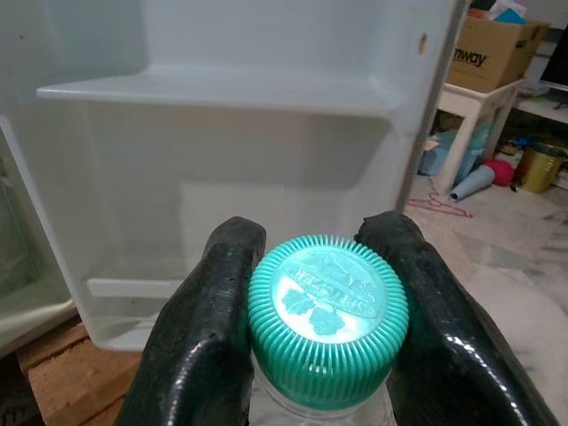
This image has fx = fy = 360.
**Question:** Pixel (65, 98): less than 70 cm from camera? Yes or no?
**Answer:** yes

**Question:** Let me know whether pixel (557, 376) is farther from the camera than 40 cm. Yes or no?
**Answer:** yes

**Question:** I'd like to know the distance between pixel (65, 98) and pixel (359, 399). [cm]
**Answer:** 33 cm

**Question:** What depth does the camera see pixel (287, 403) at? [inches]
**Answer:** 3 in

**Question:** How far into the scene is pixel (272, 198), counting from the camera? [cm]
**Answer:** 44 cm

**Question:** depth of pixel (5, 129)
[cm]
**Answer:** 30 cm

